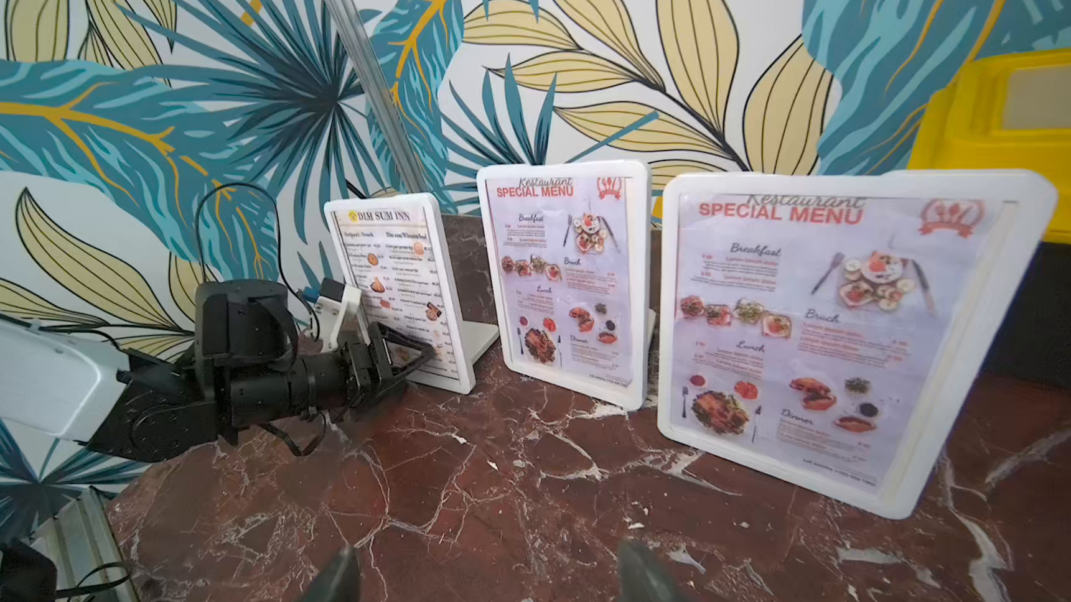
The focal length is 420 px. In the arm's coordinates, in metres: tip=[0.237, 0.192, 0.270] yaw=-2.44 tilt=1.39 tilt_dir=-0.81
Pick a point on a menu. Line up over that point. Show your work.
Menu: pixel (823, 286)
Going straight down, the gripper lands: below the image
Error right in the image ~ 0.181 m
Error up in the image ~ 0.171 m
Image right, in the arm's axes = (cos(yaw), sin(yaw)) = (cos(-2.44), sin(-2.44)) = (-0.764, -0.645)
Image up, in the arm's axes = (-sin(yaw), cos(yaw)) = (0.645, -0.764)
Move = error right * image right + error up * image up = 0.181 * (-0.764, -0.645) + 0.171 * (0.645, -0.764) = (-0.028, -0.247) m
Goal = tip + move = (0.237, 0.192) + (-0.028, -0.247) = (0.209, -0.055) m
Length of the move = sqrt((-0.028)**2 + (-0.247)**2) = 0.249 m
Lined up before the move (within 0.02 m)? 0.249 >= 0.02, so no
